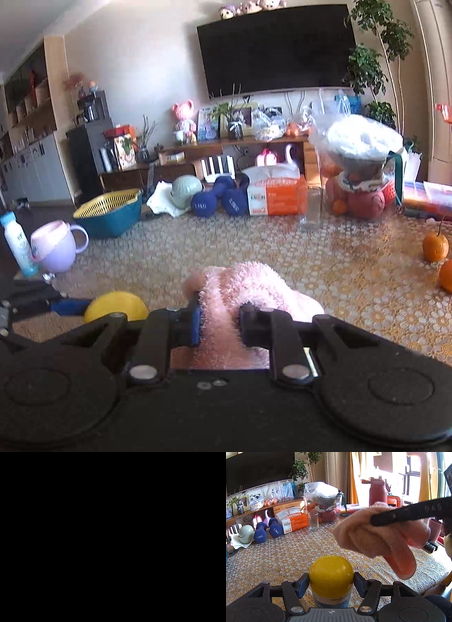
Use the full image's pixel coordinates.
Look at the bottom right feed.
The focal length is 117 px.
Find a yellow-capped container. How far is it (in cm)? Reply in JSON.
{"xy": [331, 577], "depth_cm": 11.0}
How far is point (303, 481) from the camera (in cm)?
161.4
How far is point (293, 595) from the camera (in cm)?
7.4
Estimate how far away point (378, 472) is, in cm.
174.1
